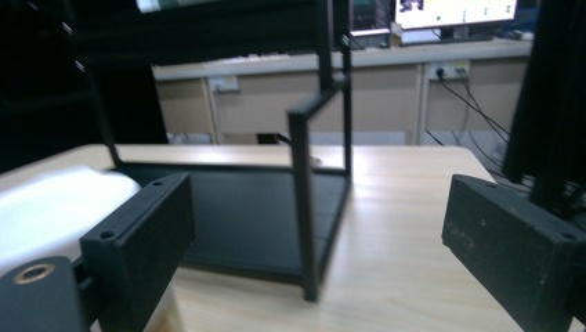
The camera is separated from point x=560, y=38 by 984mm.
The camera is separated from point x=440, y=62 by 1353mm.
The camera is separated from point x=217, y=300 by 200mm.
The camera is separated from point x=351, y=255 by 234mm.
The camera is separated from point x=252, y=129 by 1855mm.
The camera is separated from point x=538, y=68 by 1019mm.
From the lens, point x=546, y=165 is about 1012mm away.
